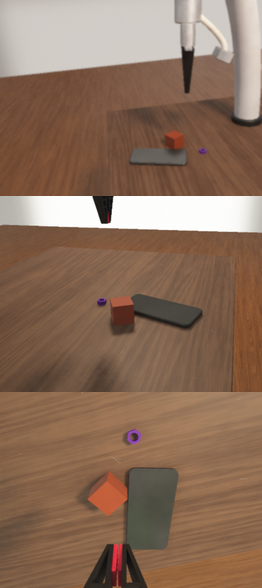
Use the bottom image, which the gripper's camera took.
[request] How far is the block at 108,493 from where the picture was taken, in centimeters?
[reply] 22.9
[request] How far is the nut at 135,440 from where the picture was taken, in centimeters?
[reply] 23.1
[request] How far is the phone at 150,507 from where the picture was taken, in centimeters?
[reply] 27.2
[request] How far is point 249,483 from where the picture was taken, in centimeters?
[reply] 27.1
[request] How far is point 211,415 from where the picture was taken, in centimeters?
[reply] 22.7
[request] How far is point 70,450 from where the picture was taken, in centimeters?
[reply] 24.0
